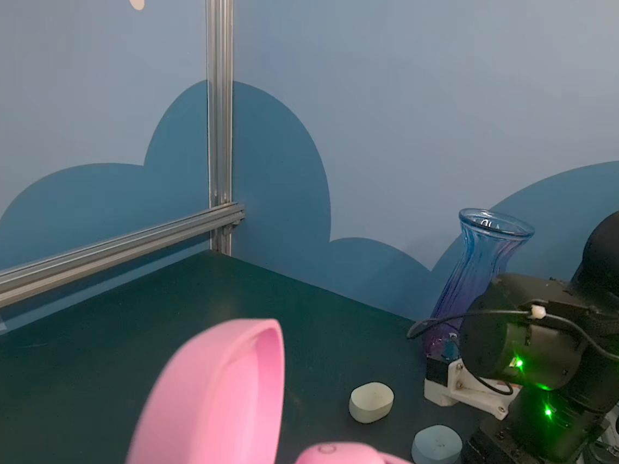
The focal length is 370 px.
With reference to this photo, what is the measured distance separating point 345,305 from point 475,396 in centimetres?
36.9

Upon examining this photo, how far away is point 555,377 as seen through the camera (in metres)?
0.210

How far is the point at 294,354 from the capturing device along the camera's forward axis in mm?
530

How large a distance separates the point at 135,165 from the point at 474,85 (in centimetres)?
55.0

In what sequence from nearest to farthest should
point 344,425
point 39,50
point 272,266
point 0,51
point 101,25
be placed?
point 344,425
point 0,51
point 39,50
point 101,25
point 272,266

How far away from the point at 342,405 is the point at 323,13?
574 millimetres

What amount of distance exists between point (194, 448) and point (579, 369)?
0.248m

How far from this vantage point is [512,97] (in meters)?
0.556

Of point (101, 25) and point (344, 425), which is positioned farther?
point (101, 25)

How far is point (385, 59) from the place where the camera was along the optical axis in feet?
2.057

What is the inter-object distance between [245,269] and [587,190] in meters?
0.615

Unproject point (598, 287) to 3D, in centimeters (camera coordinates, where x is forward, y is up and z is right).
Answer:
(22.2, -3.4, 19.2)

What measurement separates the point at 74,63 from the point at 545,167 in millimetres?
677

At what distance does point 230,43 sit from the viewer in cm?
73.4

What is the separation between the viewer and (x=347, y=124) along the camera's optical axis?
2.225 feet

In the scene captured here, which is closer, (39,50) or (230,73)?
(39,50)

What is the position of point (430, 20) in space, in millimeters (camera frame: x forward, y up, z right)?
(587, 289, 186)

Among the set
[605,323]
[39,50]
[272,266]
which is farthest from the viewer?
[272,266]

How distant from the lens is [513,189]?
0.578 metres

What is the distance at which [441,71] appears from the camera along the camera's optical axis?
593mm

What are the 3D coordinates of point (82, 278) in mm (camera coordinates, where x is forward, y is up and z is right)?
(596, -73, -344)

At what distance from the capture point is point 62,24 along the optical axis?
0.532m
